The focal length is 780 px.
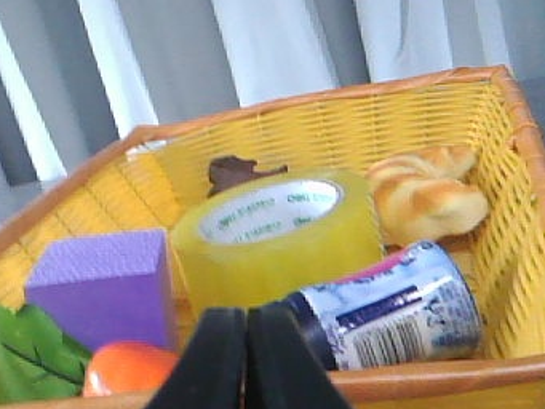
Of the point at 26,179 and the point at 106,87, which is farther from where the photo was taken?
the point at 26,179

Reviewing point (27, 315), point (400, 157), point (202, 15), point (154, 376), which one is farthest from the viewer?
point (202, 15)

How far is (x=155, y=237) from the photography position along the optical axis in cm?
39.2

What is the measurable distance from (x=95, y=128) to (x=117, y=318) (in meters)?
0.512

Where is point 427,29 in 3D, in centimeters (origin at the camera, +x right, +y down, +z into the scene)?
(13.9, -15.8, 70.9)

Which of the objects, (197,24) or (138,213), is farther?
(197,24)

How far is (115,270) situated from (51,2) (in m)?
0.499

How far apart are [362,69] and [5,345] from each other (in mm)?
520

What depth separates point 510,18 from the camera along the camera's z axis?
2.329 ft

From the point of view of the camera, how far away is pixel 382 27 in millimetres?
718

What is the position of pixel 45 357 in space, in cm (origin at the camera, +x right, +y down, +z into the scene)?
(-9.3, 6.3, 32.4)

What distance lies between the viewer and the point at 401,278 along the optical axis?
1.030ft

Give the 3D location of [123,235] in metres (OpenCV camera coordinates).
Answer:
(-0.075, 0.016, 0.396)

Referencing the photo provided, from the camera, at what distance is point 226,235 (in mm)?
442

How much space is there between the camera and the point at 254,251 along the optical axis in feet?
1.237

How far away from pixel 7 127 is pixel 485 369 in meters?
0.716

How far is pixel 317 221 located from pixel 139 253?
8.8cm

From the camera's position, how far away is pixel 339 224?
0.387m

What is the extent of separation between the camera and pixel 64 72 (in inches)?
31.65

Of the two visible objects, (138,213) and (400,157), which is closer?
(400,157)

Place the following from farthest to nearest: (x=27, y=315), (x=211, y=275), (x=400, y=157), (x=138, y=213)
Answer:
(x=138, y=213) > (x=400, y=157) > (x=211, y=275) > (x=27, y=315)

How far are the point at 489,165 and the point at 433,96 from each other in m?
0.118

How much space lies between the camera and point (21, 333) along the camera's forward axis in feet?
1.060
